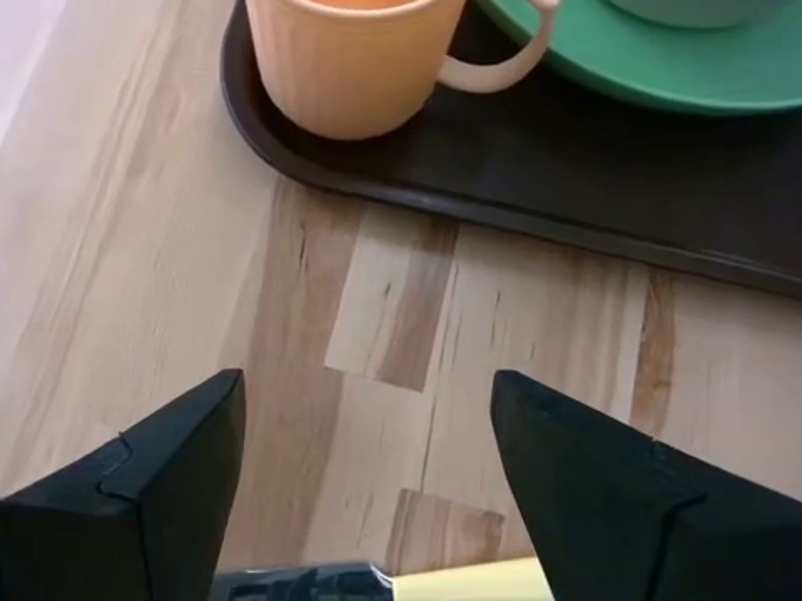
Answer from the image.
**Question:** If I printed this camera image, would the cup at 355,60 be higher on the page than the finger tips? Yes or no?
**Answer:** Yes.

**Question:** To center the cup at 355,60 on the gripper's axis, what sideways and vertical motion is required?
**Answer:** Move the gripper 1 mm to the left and 71 mm up.

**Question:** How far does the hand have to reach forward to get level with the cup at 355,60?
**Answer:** Something like 112 mm.

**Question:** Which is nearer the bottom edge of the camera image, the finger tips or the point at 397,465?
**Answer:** The point at 397,465 is closer to the bottom edge than the finger tips.

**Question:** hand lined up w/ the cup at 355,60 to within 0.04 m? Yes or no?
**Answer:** no

